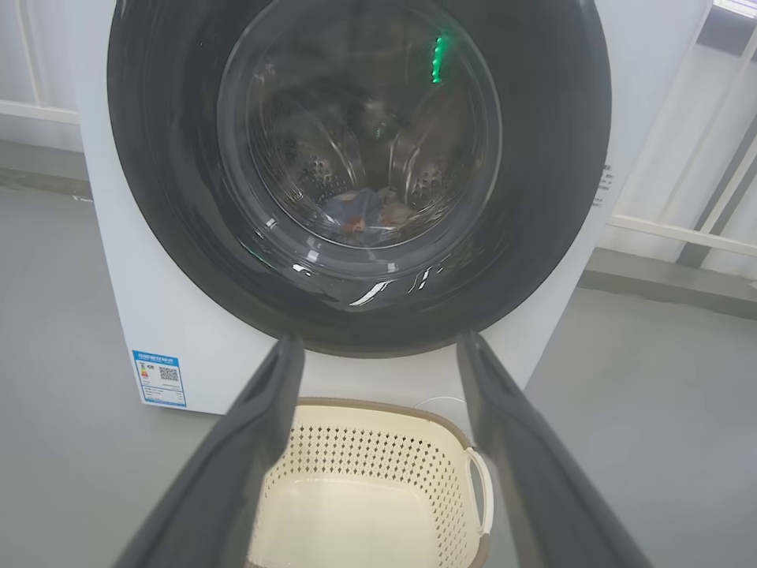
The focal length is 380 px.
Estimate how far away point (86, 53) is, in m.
0.341
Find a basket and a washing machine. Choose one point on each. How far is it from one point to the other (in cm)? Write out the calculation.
Basket: at (368, 486), depth: about 56.0 cm
Washing machine: at (466, 151), depth: about 40.6 cm
Difference in the image plane: about 45.5 cm
Depth difference = 56.0 - 40.6 = 15.4 cm
Straight-line distance = sqrt(difference in the image plane^2 + depth difference^2) = sqrt(45.5^2 + 15.4^2) = 48.0 cm
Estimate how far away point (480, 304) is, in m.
0.427
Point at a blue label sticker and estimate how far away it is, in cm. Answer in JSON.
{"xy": [158, 368], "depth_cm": 54.9}
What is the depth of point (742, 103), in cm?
114.8
